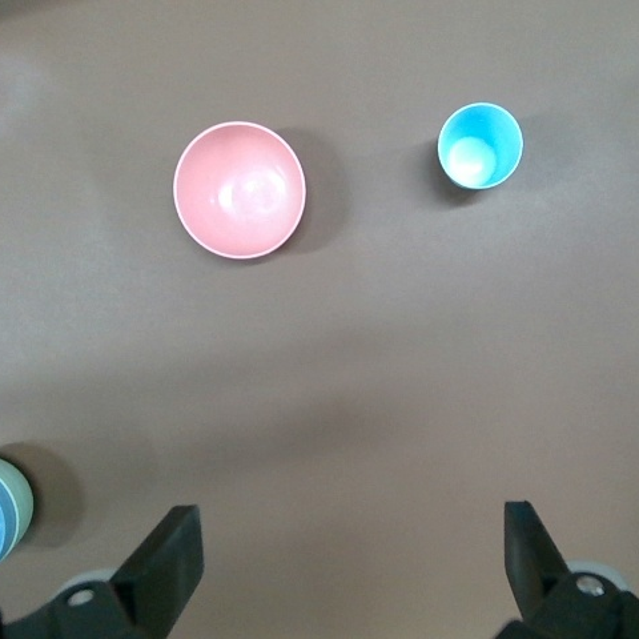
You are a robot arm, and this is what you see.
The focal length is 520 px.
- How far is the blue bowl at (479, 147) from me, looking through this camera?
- It's about 21.0 in away.
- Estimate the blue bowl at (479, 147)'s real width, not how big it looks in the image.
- Something like 3.3 in.
